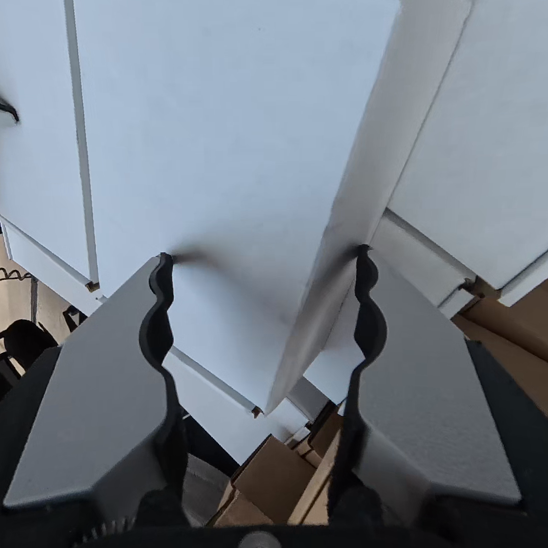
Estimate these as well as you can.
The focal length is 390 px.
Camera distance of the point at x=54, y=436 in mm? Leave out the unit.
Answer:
68
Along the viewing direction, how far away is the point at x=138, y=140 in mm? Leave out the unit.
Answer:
138
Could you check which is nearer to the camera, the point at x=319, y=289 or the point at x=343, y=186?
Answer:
point at x=343, y=186
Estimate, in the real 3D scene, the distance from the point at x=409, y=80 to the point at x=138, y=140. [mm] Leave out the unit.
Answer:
89
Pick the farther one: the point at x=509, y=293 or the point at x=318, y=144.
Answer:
point at x=509, y=293
